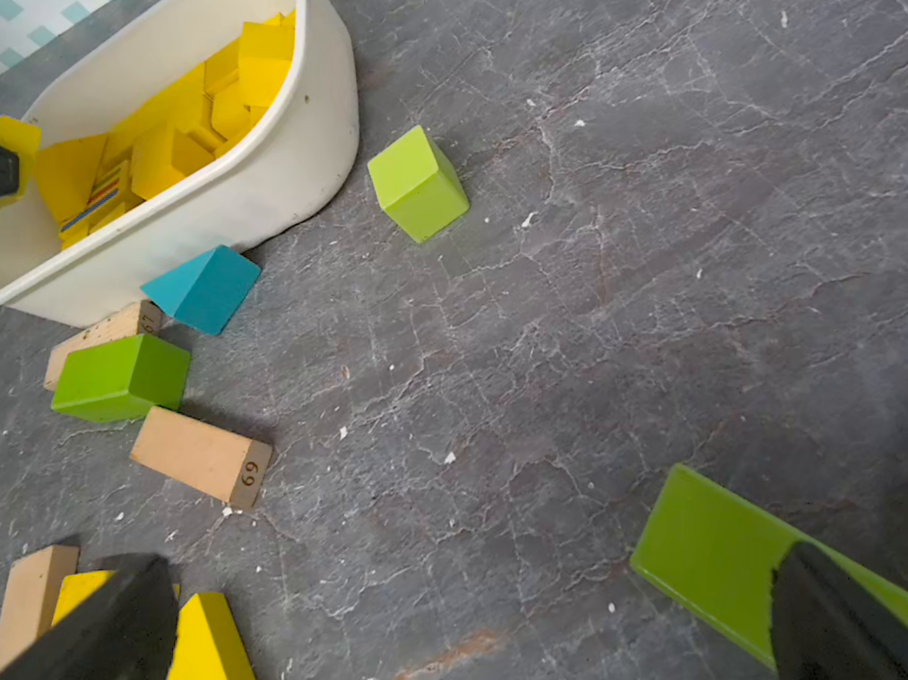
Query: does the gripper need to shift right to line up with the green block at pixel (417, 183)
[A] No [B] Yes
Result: [A]
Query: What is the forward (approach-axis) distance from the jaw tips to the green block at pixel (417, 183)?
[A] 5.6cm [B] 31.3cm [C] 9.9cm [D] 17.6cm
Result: [D]
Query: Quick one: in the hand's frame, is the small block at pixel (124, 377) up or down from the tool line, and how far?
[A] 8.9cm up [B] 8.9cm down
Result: [B]
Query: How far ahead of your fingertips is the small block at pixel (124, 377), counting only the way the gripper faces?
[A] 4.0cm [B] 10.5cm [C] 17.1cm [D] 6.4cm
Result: [C]
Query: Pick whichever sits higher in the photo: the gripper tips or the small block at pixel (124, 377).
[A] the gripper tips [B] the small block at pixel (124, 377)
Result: [B]
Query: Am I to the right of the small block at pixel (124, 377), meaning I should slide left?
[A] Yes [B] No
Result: [A]
